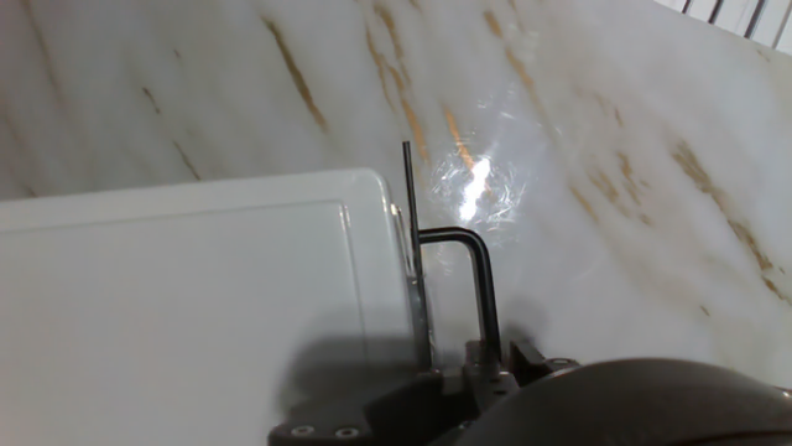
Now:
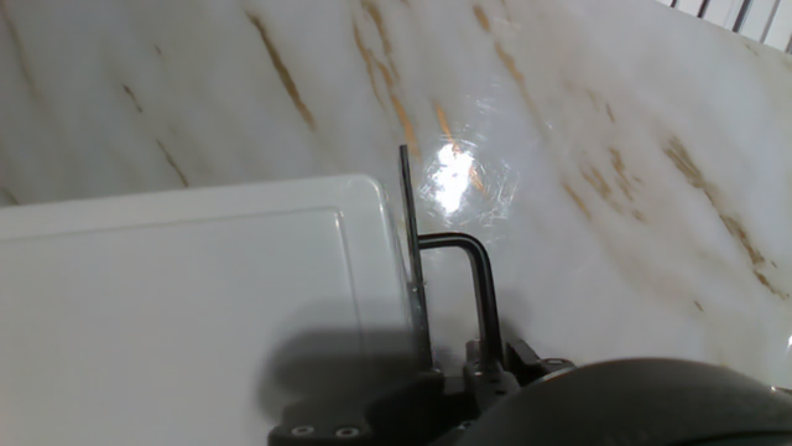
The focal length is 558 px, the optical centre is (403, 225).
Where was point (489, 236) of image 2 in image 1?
[495, 238]
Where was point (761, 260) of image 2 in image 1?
[769, 266]
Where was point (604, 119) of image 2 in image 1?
[612, 124]
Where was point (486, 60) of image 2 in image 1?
[496, 64]
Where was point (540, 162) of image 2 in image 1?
[547, 166]
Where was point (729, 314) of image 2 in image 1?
[736, 319]
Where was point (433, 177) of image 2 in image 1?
[442, 180]
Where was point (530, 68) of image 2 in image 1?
[539, 73]
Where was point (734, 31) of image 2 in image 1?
[746, 37]
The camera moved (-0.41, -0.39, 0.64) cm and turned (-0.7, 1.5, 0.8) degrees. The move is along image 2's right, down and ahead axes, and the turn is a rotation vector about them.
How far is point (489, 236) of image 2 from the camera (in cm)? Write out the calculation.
Same point in image 1: (495, 238)
Lens distortion: small
Without the rotation = (495, 238) rotated by (0.7, -1.5, -0.8) degrees = (480, 230)
Disparity in x = 480 − 489 = -9 px, too small to triangulate
Depth by eye ≈ 37.6 cm
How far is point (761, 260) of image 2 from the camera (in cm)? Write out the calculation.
Same point in image 1: (769, 266)
Lens distortion: small
Without the rotation = (769, 266) rotated by (0.7, -1.5, -0.8) degrees = (749, 254)
Disparity in x = 749 − 761 = -12 px
Pixels from centre = 749 − 403 = 346 px
Depth = (focal length × move right − pixels from centre × move ahead) / disparity = (558 × (-0.41) − 346 × 0.64) / (-12) = (-228.78 − 221.44) / (-12) = -450.22 / (-12) = 37.5 cm
